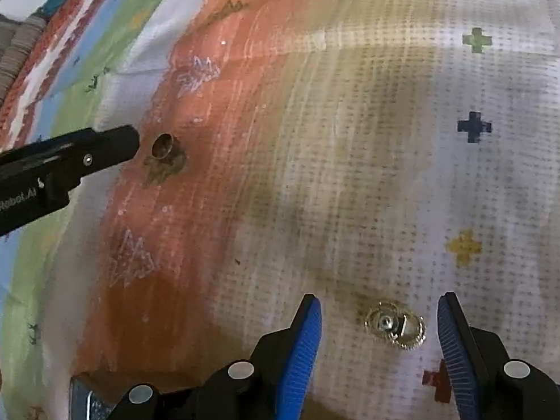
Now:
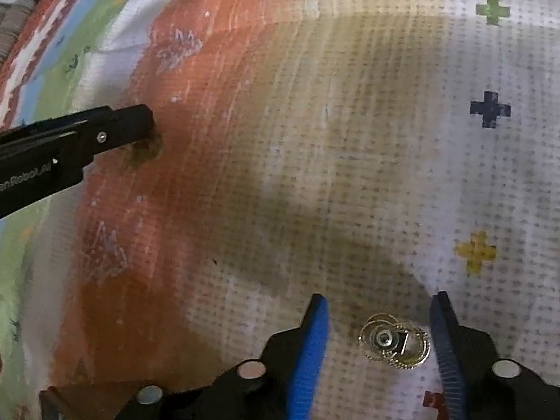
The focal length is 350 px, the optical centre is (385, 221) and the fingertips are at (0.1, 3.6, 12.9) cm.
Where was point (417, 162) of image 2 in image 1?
[413, 173]
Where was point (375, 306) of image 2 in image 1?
[379, 295]
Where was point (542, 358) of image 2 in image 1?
[525, 338]
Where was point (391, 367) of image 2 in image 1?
[392, 349]
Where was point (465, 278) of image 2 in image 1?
[455, 270]
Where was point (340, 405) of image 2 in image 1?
[348, 385]
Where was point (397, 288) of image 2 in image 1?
[397, 279]
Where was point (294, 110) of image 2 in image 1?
[306, 131]
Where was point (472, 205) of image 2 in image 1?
[460, 207]
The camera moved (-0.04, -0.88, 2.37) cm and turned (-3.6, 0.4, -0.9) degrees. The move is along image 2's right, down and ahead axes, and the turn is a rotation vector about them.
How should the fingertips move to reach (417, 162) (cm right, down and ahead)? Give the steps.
Same point in image 1: (413, 173)
Lens distortion: small
Corrected for the turn = (413, 173) rotated by (3.6, -0.4, 0.9) degrees = (412, 151)
Parallax in y = 151 - 162 = -11 px
Pixels from centre = 151 - 221 = -70 px
Depth = (focal length * move down - pixels from centre * move ahead) / parallax = (350 * (-0.88) - (-70) * 2.37) / (-11) = (-308 - (-165.9)) / (-11) = -142.1 / (-11) = 12.9 cm
Right of the camera = (x - centre x) * depth / focal length = (417 - 385) * 12.9 / 350 = 1.2 cm
Down from the camera = (y - centre y) * depth / focal length = (162 - 221) * 12.9 / 350 = -2.2 cm
Offset = (right, down, depth) - fingertips = (1.2, -2.2, 12.9) - (0.1, 3.6, 12.9) = (1.1, -5.8, 0.0) cm
Between the fingers? no
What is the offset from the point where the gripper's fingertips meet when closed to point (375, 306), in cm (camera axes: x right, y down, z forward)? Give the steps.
Same point in image 1: (379, 295)
Lens distortion: small
Corrected for the turn = (379, 295) rotated by (3.6, -0.4, 0.9) degrees = (376, 272)
Parallax in y = 272 - 306 = -34 px
Pixels from centre = 272 - 221 = 51 px
Depth = (focal length * move down - pixels from centre * move ahead) / parallax = (350 * (-0.88) - 51 * 2.37) / (-34) = (-308 - 120.87) / (-34) = -428.87 / (-34) = 12.6 cm
Right of the camera = (x - centre x) * depth / focal length = (375 - 385) * 12.6 / 350 = -0.4 cm
Down from the camera = (y - centre y) * depth / focal length = (306 - 221) * 12.6 / 350 = 3.1 cm
Offset = (right, down, depth) - fingertips = (-0.4, 3.1, 12.6) - (0.1, 3.6, 12.9) = (-0.5, -0.5, -0.3) cm
Between the fingers? yes
